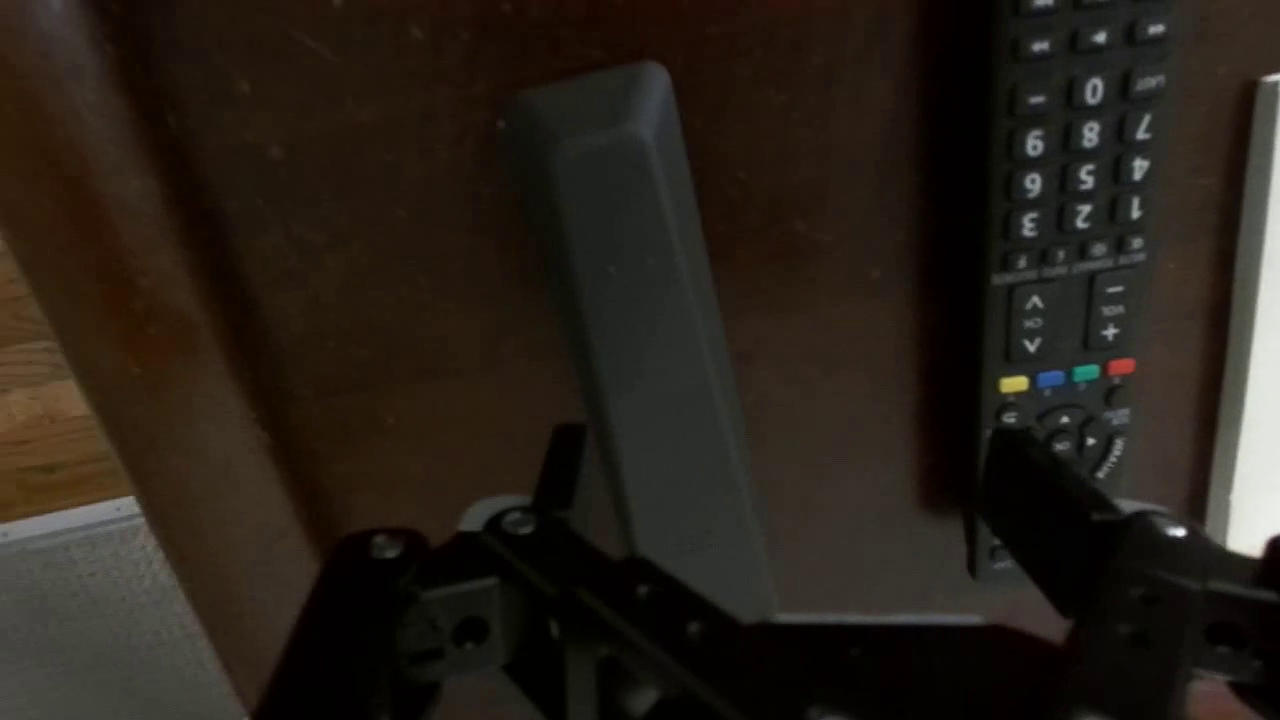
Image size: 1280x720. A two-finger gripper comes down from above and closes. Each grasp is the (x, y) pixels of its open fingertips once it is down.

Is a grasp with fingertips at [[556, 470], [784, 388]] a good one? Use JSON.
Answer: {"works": true}

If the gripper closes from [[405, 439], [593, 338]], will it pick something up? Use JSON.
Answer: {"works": false, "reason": "finger_hits_object"}

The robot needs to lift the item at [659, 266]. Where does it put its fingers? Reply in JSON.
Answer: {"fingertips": [[547, 401], [763, 347]]}

